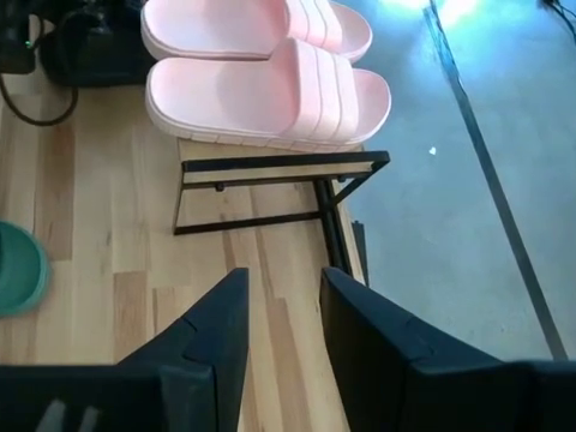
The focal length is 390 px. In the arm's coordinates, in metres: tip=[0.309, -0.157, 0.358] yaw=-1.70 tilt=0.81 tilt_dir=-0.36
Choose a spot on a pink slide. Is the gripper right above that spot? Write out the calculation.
Pink slide: at (298, 102)
Going straight down, the gripper lands at: (187, 365)
Offset right in the picture ≈ 0.065 m
Offset up in the picture ≈ 0.207 m
Picture right, in the arm's axes = (cos(yaw), sin(yaw)) = (cos(-1.70), sin(-1.70)) = (-0.129, -0.992)
Picture up, in the arm's axes = (-sin(yaw), cos(yaw)) = (0.992, -0.129)
Move = offset right · picture right + offset up · picture up = 0.065 · (-0.129, -0.992) + 0.207 · (0.992, -0.129) = (0.197, -0.091) m
New position = tip + move = (0.309, -0.157) + (0.197, -0.091) = (0.506, -0.248) m
Distance to move = √(0.197² + (-0.091)²) = 0.217 m
Lined up (within 0.02 m)? 0.217 ≥ 0.02, so no
